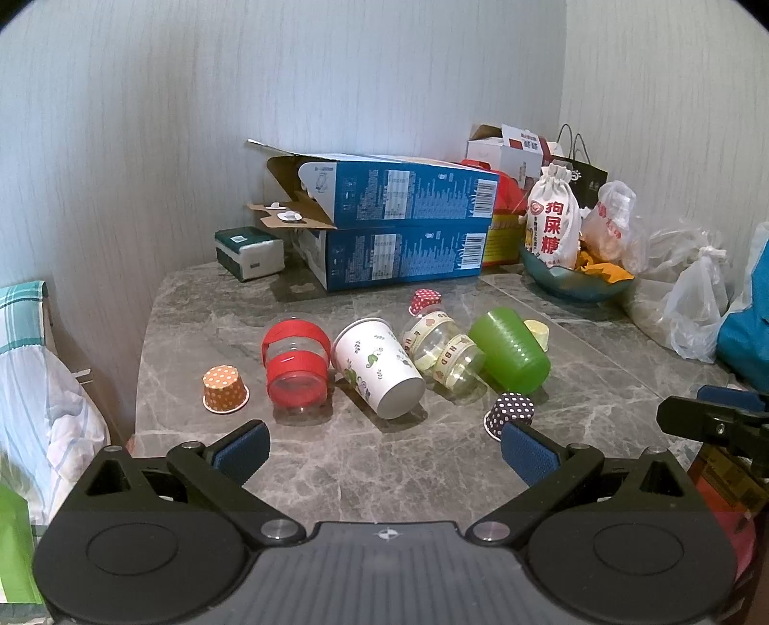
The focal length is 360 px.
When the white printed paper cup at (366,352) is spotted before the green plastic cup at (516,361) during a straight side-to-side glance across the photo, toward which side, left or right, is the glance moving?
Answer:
right
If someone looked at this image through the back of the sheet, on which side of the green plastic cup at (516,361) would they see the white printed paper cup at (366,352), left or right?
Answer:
right
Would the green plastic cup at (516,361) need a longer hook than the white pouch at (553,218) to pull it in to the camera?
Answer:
no
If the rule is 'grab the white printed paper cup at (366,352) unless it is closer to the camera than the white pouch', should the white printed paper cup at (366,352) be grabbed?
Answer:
no
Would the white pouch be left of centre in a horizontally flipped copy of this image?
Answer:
yes
